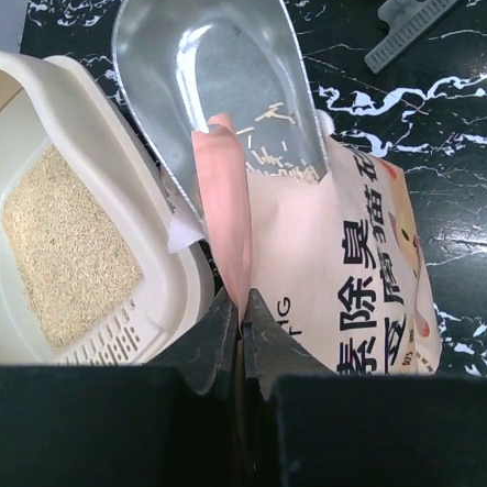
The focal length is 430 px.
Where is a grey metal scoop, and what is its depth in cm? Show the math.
Position in the image: (206, 44)
Edges: (132, 112), (299, 52)
Apparent span = √((299 - 132)² + (112 - 52)²) = 177 px
Actual span ≈ 8.0 cm
Depth = focal length × actual span / apparent span = 430 × 8.0 / 177 = 19.4 cm
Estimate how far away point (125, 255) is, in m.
0.483
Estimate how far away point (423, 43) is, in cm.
38.1
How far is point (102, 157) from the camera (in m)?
0.360
